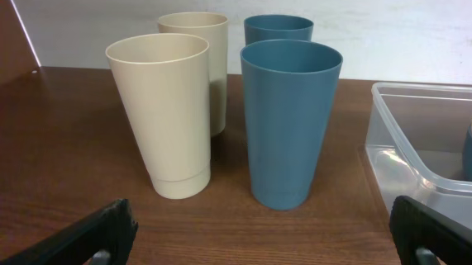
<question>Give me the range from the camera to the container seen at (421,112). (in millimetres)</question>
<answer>364mm</answer>
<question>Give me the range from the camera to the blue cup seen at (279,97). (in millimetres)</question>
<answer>213mm</answer>
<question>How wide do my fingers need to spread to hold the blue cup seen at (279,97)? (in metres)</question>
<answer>0.074m</answer>
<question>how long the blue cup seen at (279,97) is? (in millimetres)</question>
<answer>181mm</answer>
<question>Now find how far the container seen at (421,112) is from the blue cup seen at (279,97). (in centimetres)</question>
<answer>25.2cm</answer>
